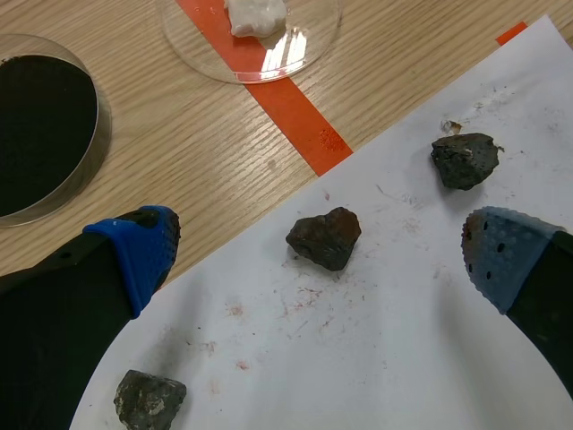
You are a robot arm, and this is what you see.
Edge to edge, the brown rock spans 23 mm.
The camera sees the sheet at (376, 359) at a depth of 137 mm.
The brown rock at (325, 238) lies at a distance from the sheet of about 52 mm.
